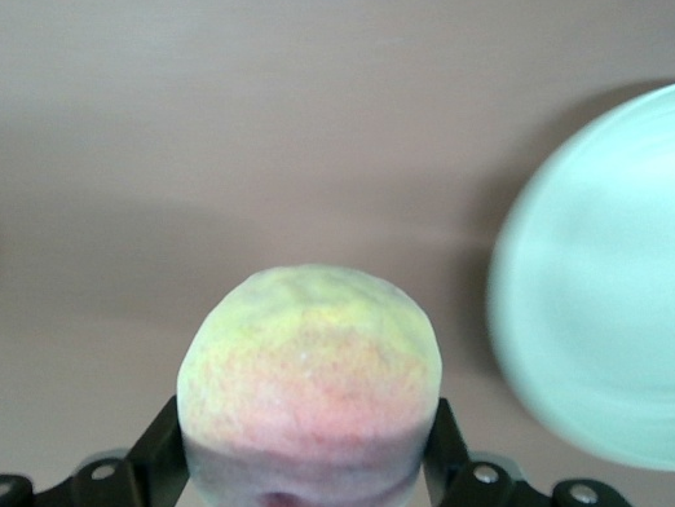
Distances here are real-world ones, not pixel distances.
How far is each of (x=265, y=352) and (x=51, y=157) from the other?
0.869ft

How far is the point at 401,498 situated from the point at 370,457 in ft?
0.064

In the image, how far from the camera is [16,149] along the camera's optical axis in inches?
12.11

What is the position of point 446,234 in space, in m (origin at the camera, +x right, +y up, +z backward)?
(0.065, 0.011, -0.296)

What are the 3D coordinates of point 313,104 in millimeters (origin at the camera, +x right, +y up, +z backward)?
(-14, 85, -283)

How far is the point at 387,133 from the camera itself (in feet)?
0.931

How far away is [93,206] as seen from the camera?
31.3 cm

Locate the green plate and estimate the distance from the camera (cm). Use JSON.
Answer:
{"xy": [635, 287], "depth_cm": 28.8}

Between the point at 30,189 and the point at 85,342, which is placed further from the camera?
the point at 85,342

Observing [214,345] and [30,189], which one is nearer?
[214,345]

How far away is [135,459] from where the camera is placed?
12.1cm

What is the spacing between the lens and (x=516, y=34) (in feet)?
0.862

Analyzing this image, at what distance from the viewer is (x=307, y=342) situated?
0.369 ft

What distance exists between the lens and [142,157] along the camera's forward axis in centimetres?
30.1

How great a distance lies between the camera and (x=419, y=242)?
29.9 centimetres

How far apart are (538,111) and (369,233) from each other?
0.385ft

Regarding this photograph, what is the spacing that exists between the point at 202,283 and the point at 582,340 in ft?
0.774

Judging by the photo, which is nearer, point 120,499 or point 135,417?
point 120,499
